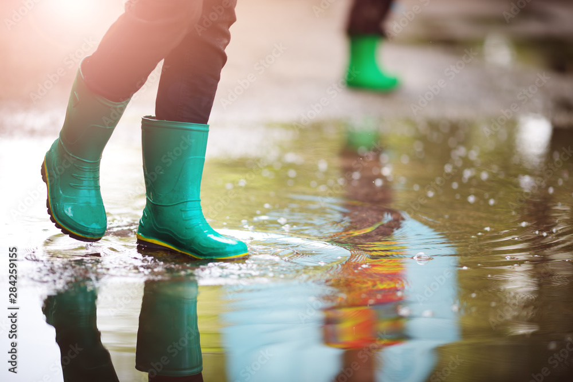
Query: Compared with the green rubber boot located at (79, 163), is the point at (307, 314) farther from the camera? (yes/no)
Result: No.
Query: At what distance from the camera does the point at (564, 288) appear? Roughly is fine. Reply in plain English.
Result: Close to 1.3 m.
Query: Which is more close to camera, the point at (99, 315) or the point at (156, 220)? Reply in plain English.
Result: the point at (99, 315)
